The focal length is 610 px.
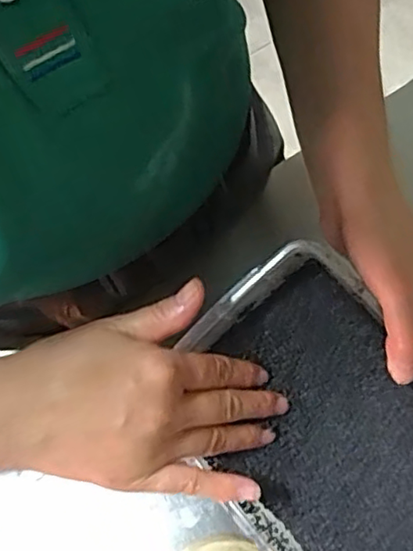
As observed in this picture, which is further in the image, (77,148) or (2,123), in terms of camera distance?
(77,148)

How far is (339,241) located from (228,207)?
4.84 inches

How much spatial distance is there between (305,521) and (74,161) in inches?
9.22

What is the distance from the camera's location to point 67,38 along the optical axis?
21.3cm

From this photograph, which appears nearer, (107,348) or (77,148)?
(77,148)

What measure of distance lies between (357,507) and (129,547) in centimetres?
18.6

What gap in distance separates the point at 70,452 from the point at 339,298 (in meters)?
0.171

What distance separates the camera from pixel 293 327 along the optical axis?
0.364 meters

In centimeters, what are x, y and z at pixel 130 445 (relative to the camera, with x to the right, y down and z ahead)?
(-3.6, 8.3, 29.8)

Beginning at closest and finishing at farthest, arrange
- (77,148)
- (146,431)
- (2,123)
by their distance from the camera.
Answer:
(2,123), (77,148), (146,431)

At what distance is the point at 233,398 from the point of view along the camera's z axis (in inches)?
13.32

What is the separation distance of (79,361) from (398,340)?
16.1 centimetres

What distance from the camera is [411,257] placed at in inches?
12.19

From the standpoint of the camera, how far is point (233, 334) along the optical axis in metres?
0.371

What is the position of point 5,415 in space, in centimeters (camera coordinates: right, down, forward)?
(-9.3, 6.6, 29.3)

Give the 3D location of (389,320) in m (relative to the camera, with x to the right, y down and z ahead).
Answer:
(0.095, 0.024, 0.305)

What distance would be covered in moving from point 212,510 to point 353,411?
0.148 metres

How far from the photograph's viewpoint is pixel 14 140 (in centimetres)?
23.6

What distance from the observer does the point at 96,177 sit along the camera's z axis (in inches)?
11.41

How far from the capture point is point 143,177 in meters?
0.321

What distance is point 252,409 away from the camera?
1.136ft

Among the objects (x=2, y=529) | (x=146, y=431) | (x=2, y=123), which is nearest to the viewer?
(x=2, y=123)
